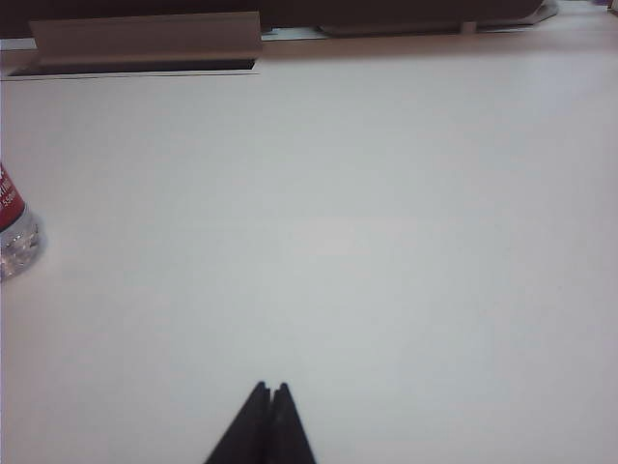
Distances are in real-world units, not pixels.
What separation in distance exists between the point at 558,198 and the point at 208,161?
30.1cm

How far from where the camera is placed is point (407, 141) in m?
0.42

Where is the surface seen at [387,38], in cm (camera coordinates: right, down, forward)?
(11.6, -30.4, 69.7)

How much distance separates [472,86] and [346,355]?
409 mm

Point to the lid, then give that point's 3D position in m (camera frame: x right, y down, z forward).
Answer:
(145,41), at (-0.262, -0.293, 0.684)

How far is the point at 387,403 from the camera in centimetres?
21.6

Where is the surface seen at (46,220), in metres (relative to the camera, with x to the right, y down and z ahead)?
(-0.215, -0.008, 0.354)

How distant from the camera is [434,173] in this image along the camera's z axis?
377 mm

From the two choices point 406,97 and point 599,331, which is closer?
point 599,331

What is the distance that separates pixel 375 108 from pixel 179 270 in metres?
0.30

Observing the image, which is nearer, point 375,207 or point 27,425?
point 27,425

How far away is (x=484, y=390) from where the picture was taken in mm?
218

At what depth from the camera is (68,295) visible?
287 millimetres

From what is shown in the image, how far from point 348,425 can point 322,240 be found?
138 mm

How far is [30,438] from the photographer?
211mm

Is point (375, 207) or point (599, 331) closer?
point (599, 331)

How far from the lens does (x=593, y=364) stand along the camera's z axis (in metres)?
0.23

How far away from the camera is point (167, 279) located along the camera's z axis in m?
0.29
